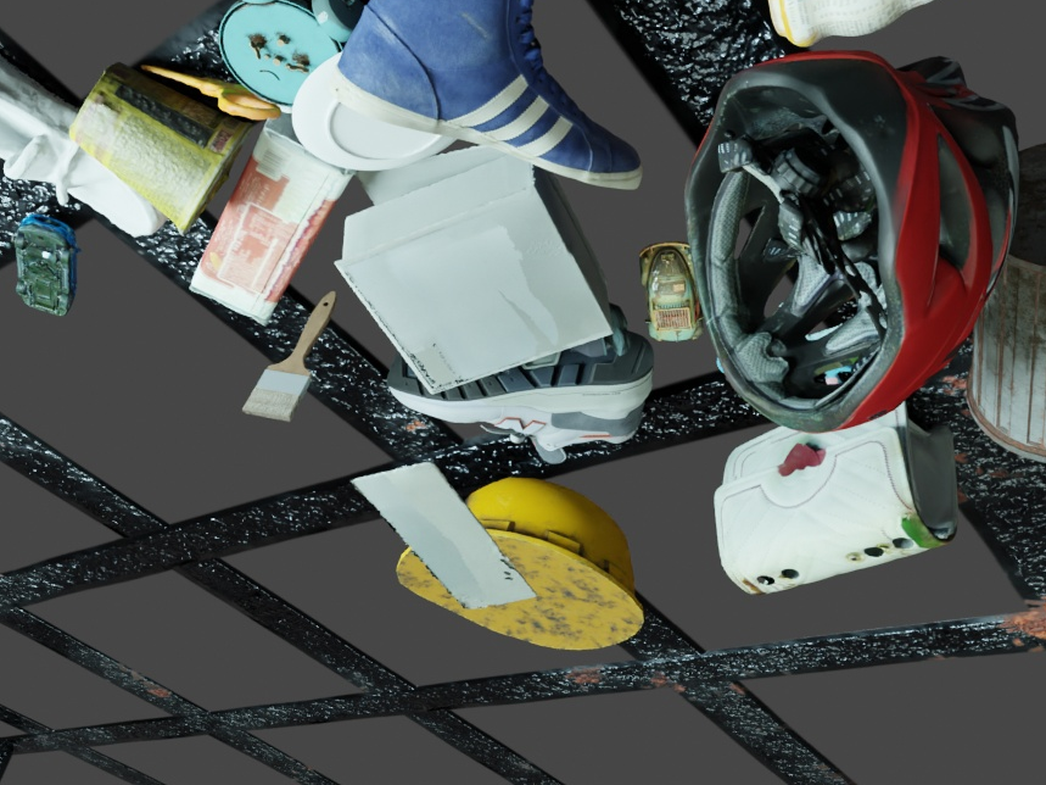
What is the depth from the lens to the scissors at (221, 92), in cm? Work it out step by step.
Edges: (142, 66), (281, 114)
Actual span across the view ≈ 10.8 cm
Span in pixels = √((281 − 142)² + (114 − 66)²) = 147 px
Focal length ≈ 1120 px
Distance from the camera = focal length × actual span / span in pixels = 1120 × 10.8 / 147 = 82.3 cm
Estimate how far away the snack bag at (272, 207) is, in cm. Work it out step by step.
Edges: (289, 113), (198, 294)
Actual span across the view ≈ 16.7 cm
Span in pixels = √((289 − 198)² + (294 − 113)²) = 203 px
Distance from the camera = focal length × actual span / span in pixels = 1120 × 16.7 / 203 = 92.1 cm
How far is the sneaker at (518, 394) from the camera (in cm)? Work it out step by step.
Edges: (389, 391), (653, 360)
Actual span across the view ≈ 24.1 cm
Span in pixels = √((653 − 389)² + (391 − 360)²) = 266 px
Distance from the camera = focal length × actual span / span in pixels = 1120 × 24.1 / 266 = 101.5 cm
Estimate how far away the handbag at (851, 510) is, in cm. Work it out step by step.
Edges: (714, 522), (956, 476)
Actual span across the view ≈ 21.8 cm
Span in pixels = √((956 − 714)² + (522 − 476)²) = 246 px
Distance from the camera = focal length × actual span / span in pixels = 1120 × 21.8 / 246 = 99.3 cm
